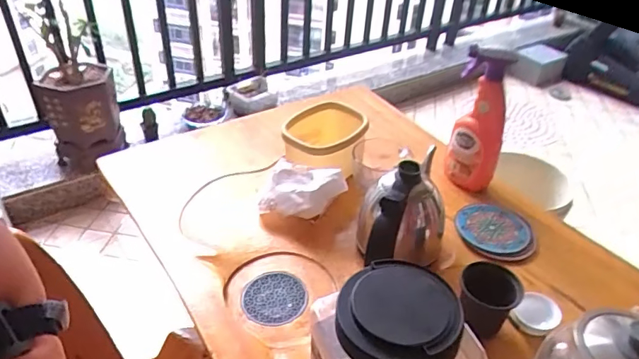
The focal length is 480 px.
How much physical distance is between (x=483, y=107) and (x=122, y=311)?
1.40 m

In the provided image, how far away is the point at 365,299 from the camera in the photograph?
1.311 feet

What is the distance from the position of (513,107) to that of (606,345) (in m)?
2.17

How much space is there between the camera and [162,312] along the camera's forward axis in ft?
5.22

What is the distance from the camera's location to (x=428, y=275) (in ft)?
1.37

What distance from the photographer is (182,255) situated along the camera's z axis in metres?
0.73

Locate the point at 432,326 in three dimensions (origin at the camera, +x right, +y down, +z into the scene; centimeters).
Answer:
(8.7, 11.4, 37.3)

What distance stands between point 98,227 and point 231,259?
1.27 metres

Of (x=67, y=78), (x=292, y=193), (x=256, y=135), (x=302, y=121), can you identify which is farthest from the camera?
(x=67, y=78)

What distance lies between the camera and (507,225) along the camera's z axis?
30.34 inches

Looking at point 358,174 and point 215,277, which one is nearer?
point 215,277

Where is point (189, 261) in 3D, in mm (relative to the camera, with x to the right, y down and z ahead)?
(-196, 123, 727)

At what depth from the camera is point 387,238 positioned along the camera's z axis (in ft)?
2.20

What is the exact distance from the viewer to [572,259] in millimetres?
733

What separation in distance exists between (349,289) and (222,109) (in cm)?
187.6

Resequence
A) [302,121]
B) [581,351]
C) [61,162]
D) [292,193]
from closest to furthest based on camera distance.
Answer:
[581,351], [292,193], [302,121], [61,162]

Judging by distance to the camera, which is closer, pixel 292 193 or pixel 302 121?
pixel 292 193

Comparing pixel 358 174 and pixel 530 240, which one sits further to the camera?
pixel 358 174

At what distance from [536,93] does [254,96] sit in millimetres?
1444

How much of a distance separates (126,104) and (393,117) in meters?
1.57

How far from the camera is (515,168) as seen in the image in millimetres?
1575

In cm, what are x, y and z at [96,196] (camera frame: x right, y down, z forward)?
(-85.4, 6.6, 184.2)

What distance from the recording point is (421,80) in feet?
8.92
